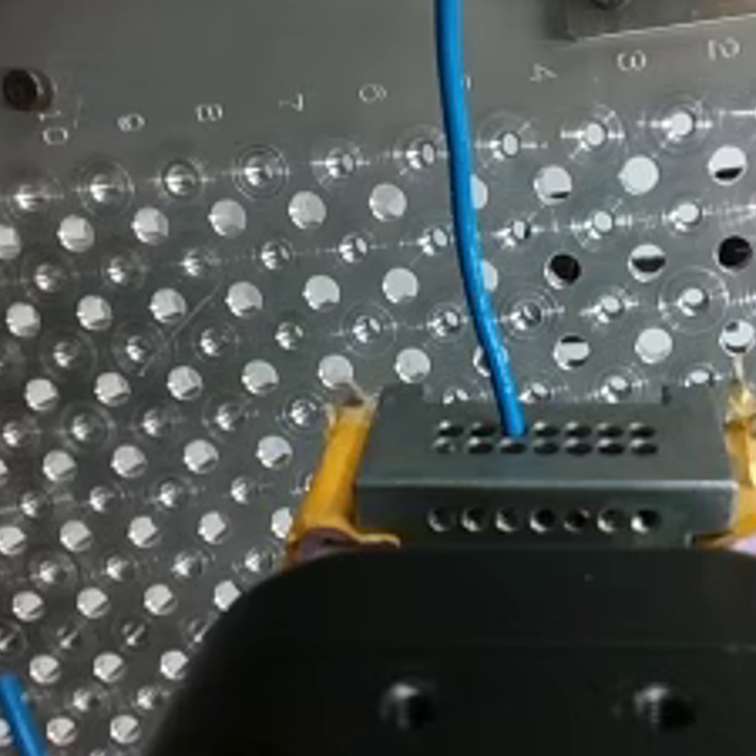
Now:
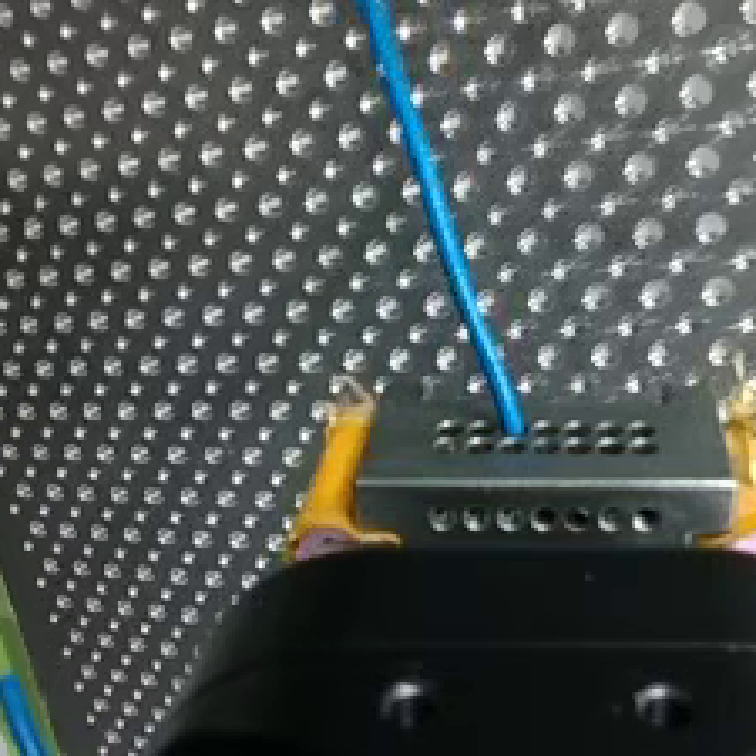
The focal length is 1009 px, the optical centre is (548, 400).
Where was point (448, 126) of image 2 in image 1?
out of view
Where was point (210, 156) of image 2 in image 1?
out of view
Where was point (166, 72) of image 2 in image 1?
out of view
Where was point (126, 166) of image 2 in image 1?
out of view
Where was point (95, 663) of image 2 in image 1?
out of view
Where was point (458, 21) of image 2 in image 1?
out of view
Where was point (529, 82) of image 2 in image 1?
out of view
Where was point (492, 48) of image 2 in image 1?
out of view
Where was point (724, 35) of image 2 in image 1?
out of view
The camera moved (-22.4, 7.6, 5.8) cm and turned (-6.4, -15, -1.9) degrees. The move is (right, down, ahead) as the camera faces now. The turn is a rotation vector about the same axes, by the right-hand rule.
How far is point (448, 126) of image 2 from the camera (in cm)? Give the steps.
Same point in image 1: out of view, so can't triangulate
Depth ≈ 32.9 cm
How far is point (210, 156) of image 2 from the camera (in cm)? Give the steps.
Same point in image 1: out of view, so can't triangulate
Depth ≈ 36.9 cm
